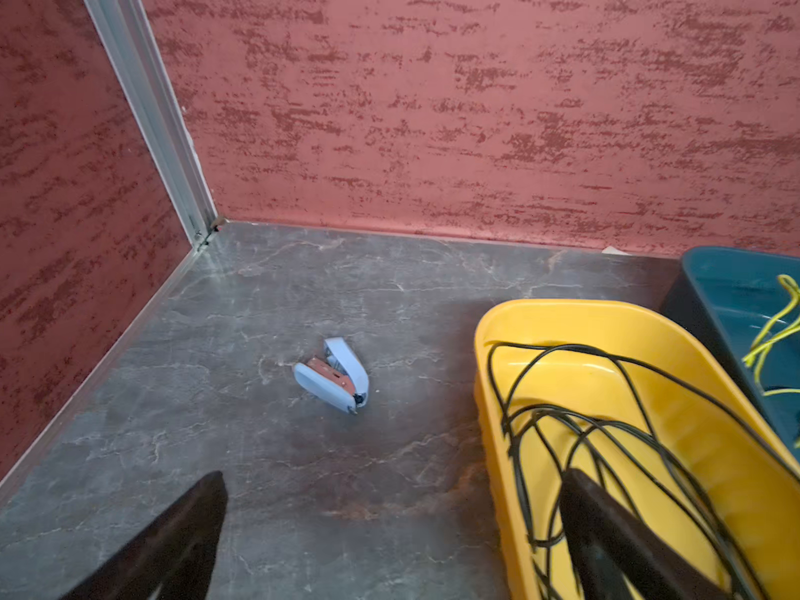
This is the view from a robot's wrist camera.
The straight-line distance between the gripper tips and the yellow plastic tub at <767, 511> is 0.243 m.
Laterally, the blue bin at <727, 294> lies away from the gripper tips by 0.346 m to the right.
Projected onto the approach axis, the distance from the fingertips to the blue bin at <727, 294> comes to 0.242 m.
